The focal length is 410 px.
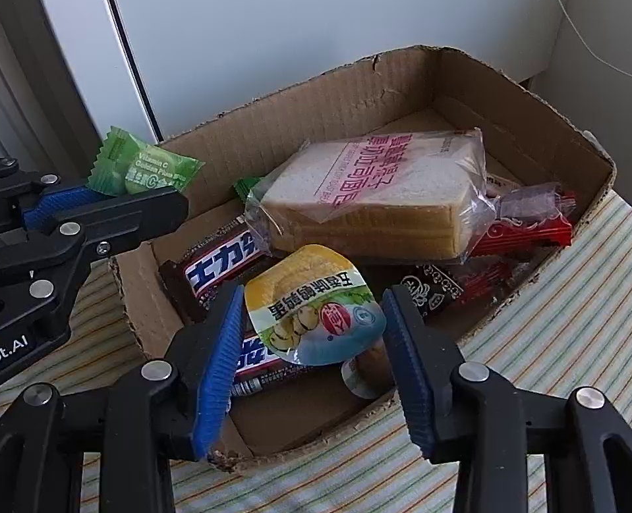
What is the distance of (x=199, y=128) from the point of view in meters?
0.22

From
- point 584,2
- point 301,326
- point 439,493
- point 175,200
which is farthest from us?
point 584,2

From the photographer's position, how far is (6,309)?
0.262ft

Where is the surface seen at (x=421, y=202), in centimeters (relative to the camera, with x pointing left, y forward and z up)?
(-4.5, 16.8, 2.2)

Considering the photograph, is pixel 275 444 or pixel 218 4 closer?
pixel 275 444

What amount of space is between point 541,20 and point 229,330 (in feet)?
2.01

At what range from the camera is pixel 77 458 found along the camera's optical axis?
0.227 feet

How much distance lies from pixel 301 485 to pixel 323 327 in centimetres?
10.7

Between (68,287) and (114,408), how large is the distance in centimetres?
4.6

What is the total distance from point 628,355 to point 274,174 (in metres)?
0.24

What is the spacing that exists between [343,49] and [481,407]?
334 mm

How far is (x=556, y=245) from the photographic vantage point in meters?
0.17

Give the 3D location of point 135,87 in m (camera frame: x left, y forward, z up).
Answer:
(0.127, 0.246, 0.114)

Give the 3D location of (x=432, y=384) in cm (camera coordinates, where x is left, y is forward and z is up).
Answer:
(-2.4, 8.0, -2.8)

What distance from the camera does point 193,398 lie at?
0.08 meters

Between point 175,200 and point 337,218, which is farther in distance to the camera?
point 337,218

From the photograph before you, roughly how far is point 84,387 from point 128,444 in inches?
6.79

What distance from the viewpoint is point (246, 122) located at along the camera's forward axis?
0.23m

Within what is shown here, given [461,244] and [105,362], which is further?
[105,362]

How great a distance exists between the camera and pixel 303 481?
17.3 cm

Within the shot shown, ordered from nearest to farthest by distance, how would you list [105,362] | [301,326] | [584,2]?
[301,326]
[105,362]
[584,2]

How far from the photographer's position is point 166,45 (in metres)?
0.24

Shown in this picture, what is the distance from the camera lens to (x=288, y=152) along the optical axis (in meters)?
0.26
